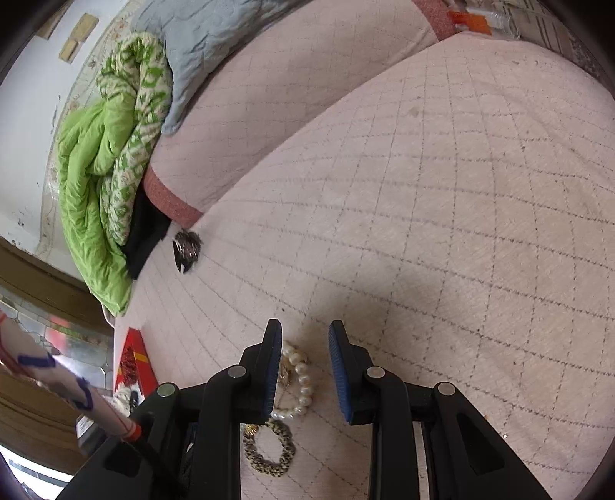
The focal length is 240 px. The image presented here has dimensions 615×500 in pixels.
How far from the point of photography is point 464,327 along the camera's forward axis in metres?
0.118

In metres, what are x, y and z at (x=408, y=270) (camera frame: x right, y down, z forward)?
(0.074, 0.003, 0.157)

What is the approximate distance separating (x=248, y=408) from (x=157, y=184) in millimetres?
514

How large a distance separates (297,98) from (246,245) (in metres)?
0.269

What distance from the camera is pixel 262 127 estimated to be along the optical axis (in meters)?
0.363

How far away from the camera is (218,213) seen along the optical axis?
0.397m

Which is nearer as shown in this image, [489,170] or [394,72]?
[489,170]

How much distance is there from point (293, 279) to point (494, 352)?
177 mm

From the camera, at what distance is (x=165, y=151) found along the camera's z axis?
0.381 m

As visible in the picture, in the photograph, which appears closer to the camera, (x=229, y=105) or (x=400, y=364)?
(x=400, y=364)

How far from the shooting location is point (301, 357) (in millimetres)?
175

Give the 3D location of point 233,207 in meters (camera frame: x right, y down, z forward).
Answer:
(-0.115, -0.096, 0.367)

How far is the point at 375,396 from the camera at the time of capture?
0.069 metres

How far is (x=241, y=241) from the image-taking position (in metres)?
0.303

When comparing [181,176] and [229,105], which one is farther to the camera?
[181,176]

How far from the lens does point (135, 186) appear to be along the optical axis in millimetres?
422

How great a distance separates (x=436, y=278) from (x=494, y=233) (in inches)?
2.15
